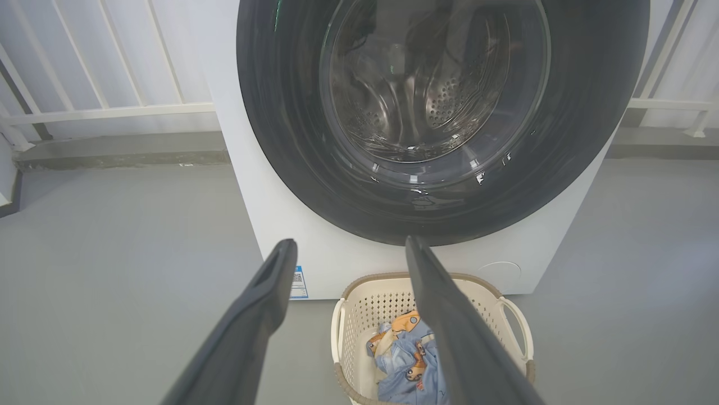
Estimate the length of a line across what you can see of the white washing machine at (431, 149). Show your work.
True span ≈ 51.4 cm
Edge pixels: (228, 149), (605, 149)
Span in pixels = 605 − 228 = 377 px
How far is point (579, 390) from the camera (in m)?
0.455
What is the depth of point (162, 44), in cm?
96.7
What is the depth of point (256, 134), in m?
0.362
